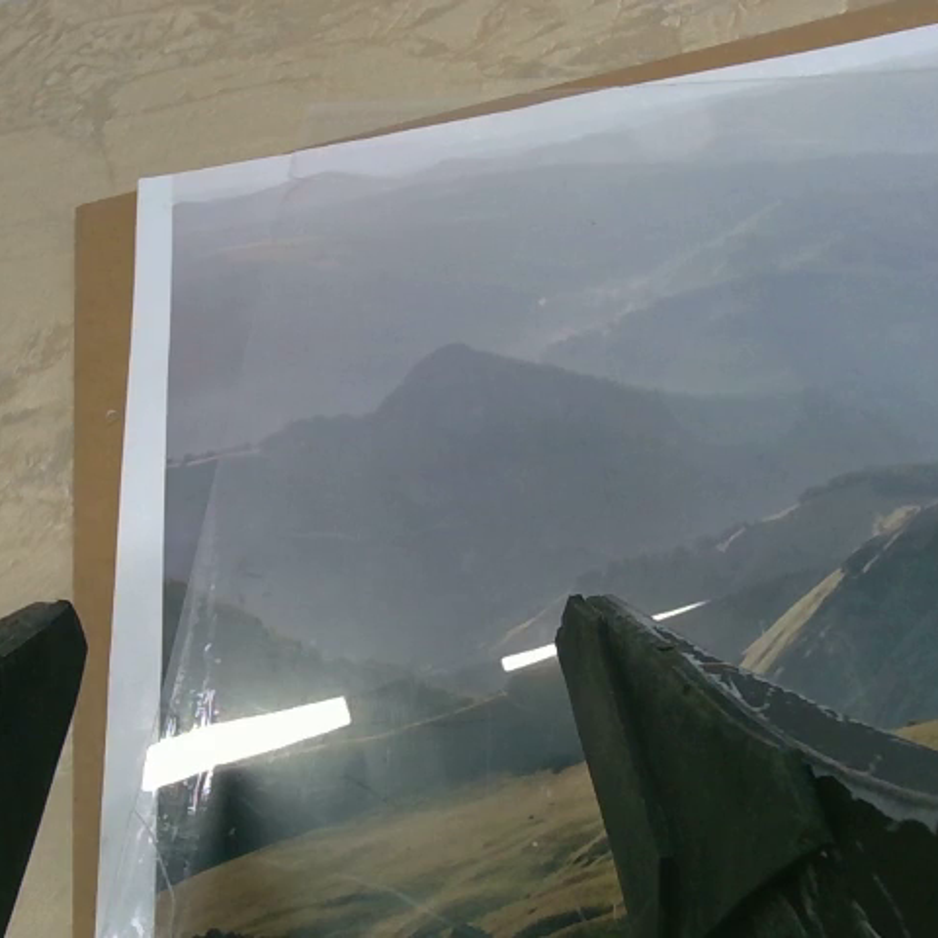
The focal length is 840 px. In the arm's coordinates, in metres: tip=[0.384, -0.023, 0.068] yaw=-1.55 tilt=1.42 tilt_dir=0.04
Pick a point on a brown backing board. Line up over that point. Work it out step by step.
Brown backing board: at (104, 219)
Where the gripper would land: (372, 710)
Gap right in the image: about -0.092 m
Gap up in the image: about 0.176 m
Image right, in the arm's axes = (cos(yaw), sin(yaw)) = (cos(-1.55), sin(-1.55)) = (0.021, -1.000)
Image up, in the arm's axes = (-sin(yaw), cos(yaw)) = (1.000, 0.021)
Move = gap right * image right + gap up * image up = -0.092 * (0.021, -1.000) + 0.176 * (1.000, 0.021) = (0.174, 0.096) m
Goal = tip + move = (0.384, -0.023) + (0.174, 0.096) = (0.558, 0.073) m
Distance to move = sqrt(0.174^2 + 0.096^2) = 0.199 m
Lined up already (within 0.02 m)? 0.199 >= 0.02, so no
